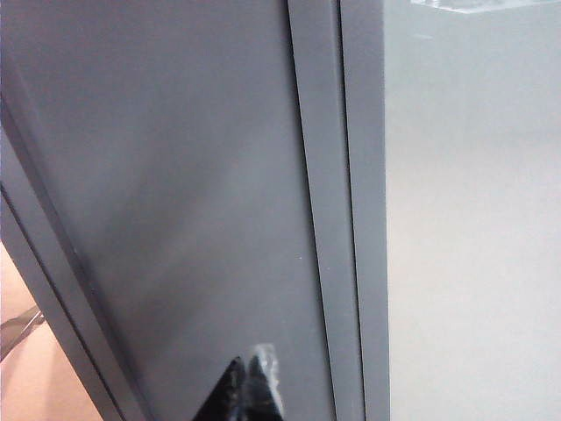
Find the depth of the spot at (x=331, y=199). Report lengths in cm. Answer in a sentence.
That's 29.9 cm.
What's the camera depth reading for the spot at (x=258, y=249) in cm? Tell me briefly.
Close to 32.9 cm.
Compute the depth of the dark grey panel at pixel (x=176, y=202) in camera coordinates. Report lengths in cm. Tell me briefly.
Somewhere near 31.2 cm.
